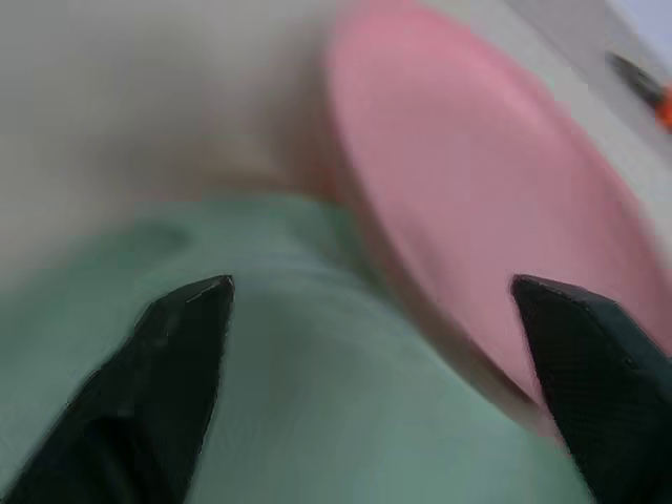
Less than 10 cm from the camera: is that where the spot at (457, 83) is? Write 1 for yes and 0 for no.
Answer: 0
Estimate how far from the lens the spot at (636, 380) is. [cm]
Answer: 6.1 cm
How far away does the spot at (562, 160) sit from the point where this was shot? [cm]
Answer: 23.3 cm
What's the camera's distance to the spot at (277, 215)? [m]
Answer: 0.143 m
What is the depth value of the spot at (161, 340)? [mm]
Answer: 66 mm
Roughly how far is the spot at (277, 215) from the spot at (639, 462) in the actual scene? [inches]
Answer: 4.5 in
